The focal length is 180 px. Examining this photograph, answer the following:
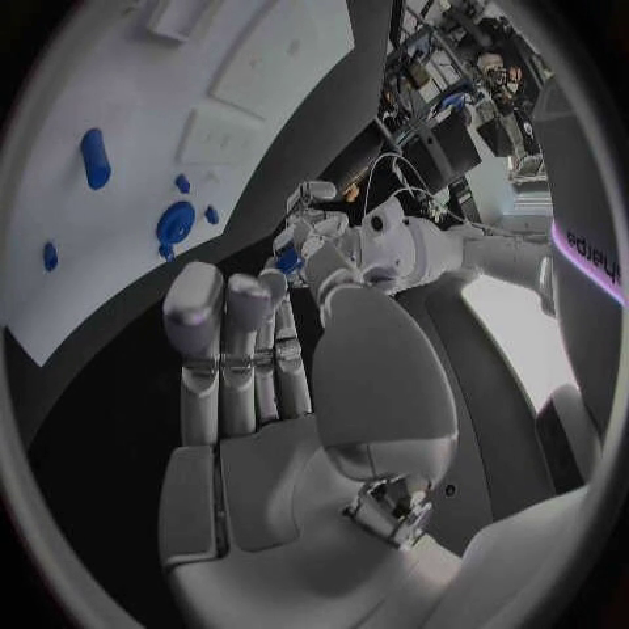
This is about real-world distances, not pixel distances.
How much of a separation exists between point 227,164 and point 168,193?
0.294 feet

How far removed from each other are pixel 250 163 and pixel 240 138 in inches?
2.91

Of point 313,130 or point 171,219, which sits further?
point 313,130

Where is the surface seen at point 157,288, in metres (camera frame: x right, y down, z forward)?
(-0.299, -0.039, 0.270)

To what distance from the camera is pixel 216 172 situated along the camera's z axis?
19.6 cm

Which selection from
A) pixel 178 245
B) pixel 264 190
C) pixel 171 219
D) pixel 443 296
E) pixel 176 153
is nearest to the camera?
pixel 176 153

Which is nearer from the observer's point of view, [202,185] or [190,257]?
[202,185]

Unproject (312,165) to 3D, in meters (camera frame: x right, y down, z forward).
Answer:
(0.010, -0.369, 0.474)

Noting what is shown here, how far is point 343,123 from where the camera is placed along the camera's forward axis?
0.357 metres

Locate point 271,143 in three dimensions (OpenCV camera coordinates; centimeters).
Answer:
(-6.3, -23.1, 24.0)

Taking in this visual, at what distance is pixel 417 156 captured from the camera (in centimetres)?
79.9

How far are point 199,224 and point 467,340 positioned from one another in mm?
2127

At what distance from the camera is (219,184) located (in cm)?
22.1

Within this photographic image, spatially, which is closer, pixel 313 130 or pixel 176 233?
pixel 176 233

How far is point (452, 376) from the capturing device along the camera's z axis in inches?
51.41

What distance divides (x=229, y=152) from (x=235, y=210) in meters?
0.161

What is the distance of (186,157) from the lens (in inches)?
5.11

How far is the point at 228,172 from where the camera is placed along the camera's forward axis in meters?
0.218

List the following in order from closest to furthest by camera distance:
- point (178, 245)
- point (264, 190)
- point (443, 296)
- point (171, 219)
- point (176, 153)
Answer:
1. point (176, 153)
2. point (171, 219)
3. point (178, 245)
4. point (264, 190)
5. point (443, 296)

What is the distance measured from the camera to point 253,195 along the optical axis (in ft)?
1.152

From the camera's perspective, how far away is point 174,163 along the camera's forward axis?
0.126 metres

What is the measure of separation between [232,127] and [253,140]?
58mm

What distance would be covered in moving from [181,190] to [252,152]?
0.414 feet
